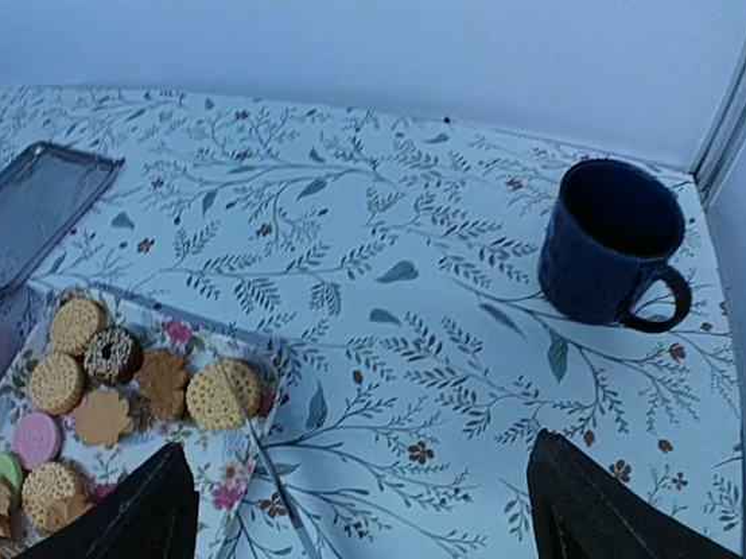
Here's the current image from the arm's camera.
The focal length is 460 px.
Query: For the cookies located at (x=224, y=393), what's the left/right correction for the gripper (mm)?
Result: 82 mm left
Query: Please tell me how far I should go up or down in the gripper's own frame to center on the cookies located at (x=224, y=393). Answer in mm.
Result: 114 mm down
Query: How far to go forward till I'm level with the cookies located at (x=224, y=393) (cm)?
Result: around 13.4 cm
